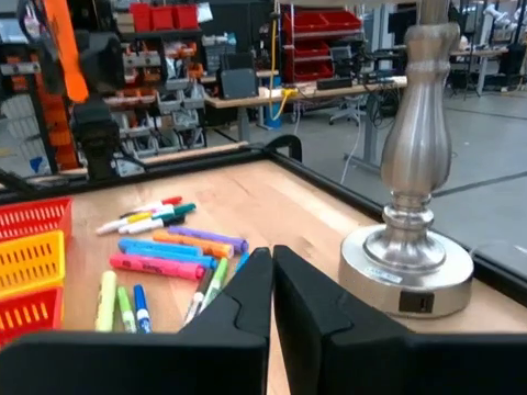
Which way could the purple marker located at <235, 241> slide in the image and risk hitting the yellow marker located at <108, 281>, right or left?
left
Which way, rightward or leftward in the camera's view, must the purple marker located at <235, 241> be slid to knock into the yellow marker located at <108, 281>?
leftward
